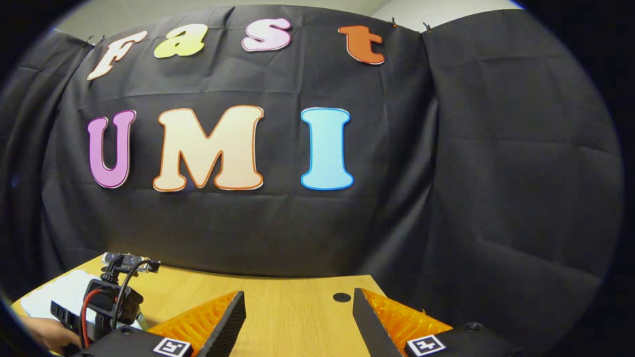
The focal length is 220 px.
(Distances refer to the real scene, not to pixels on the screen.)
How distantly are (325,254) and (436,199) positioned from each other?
493 millimetres

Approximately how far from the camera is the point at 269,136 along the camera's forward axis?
2.223 ft

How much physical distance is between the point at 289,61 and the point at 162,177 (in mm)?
641

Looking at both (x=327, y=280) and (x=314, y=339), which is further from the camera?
(x=327, y=280)

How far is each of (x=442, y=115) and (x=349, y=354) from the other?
0.95 m

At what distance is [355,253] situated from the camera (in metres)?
0.74

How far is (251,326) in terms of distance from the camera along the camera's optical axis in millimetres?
395

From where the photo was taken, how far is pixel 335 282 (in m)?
0.67

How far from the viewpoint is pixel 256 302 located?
0.50 m

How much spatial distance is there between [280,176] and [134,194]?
1.726ft

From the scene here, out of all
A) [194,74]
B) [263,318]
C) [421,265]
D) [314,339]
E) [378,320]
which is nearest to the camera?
[378,320]

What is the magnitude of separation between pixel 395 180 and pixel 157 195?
83.5 centimetres

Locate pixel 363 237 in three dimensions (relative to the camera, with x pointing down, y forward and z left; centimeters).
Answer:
(23.8, 73.9, -16.9)

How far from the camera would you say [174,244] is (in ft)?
1.94

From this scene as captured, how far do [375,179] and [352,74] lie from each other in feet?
1.51

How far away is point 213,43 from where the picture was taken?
624mm

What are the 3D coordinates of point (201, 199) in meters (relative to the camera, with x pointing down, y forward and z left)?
(0.069, 0.615, 0.368)

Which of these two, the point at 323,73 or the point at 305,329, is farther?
the point at 323,73

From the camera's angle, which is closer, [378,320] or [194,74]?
[378,320]

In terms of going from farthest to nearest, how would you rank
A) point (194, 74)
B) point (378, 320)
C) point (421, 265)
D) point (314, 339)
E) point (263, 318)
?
point (421, 265), point (194, 74), point (263, 318), point (314, 339), point (378, 320)

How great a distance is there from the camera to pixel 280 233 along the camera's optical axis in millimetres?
676

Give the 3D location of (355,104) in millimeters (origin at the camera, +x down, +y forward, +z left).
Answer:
(-305, 733, -140)

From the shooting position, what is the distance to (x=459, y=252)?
63.0 centimetres
